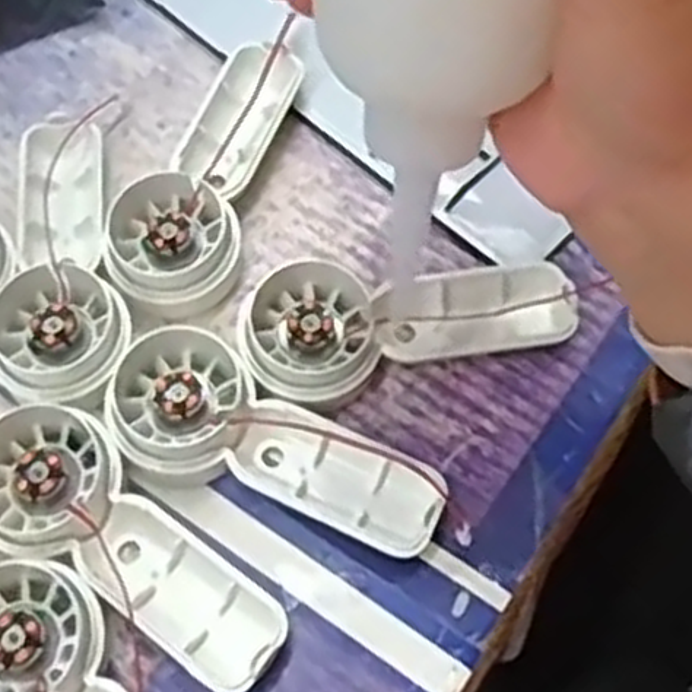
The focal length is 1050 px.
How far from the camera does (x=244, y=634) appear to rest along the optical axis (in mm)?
320

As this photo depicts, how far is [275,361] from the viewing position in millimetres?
345

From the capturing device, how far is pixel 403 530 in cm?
33.6

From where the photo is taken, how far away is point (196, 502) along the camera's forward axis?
1.128 feet

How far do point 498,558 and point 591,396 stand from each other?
0.064 m

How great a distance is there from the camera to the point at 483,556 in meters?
0.338

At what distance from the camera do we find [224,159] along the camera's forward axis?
15.25 inches

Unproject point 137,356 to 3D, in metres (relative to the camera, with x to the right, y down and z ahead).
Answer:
(-0.069, 0.004, 0.348)

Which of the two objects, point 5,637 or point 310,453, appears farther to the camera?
point 310,453

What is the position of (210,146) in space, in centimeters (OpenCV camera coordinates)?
(-5.0, -7.4, 38.3)

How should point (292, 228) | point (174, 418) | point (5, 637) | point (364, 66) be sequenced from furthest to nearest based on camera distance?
point (292, 228)
point (174, 418)
point (5, 637)
point (364, 66)

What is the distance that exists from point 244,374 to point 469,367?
0.256 ft

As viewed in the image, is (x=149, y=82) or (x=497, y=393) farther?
(x=149, y=82)

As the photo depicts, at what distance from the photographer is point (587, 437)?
0.352 meters

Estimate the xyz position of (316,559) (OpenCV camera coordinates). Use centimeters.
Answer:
(-1.0, 6.7, 33.7)

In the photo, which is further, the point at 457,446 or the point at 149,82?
the point at 149,82

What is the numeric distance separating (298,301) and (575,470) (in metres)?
0.107

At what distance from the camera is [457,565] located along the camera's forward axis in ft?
1.101

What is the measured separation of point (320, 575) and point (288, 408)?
53 mm

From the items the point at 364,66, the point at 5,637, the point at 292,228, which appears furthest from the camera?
the point at 292,228

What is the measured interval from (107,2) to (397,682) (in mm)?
287

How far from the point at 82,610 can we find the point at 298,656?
6.6 cm

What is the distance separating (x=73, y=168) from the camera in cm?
38.6
